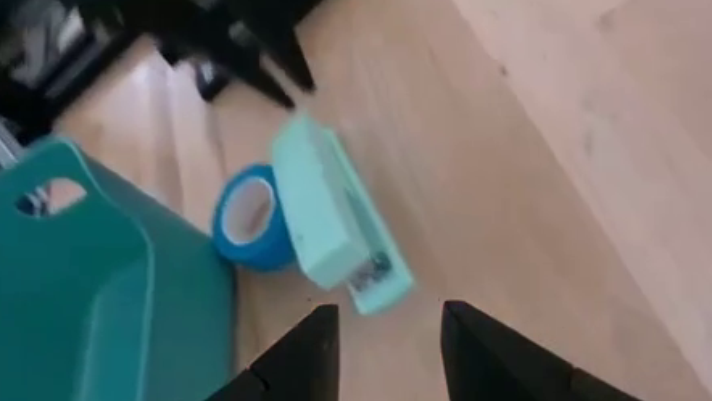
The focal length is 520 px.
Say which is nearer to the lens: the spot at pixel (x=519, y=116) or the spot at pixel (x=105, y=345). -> The spot at pixel (x=519, y=116)
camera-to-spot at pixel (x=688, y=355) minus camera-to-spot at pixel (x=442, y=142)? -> -9.5 centimetres
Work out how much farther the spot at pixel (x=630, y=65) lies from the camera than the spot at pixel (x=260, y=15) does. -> 4.5 centimetres
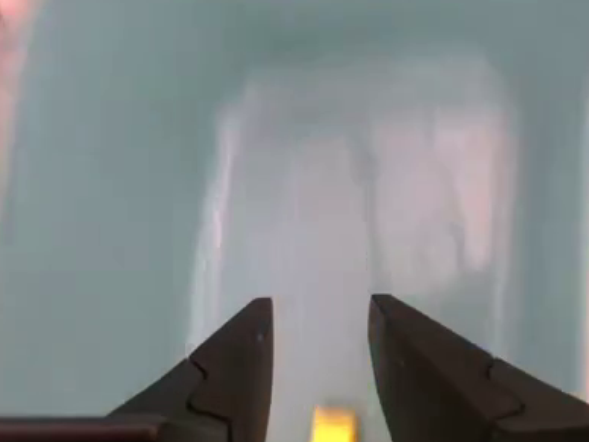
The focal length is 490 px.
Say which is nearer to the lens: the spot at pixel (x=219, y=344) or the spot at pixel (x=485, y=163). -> The spot at pixel (x=219, y=344)
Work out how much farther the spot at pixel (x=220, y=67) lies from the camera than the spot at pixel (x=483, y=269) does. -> 5.2 centimetres
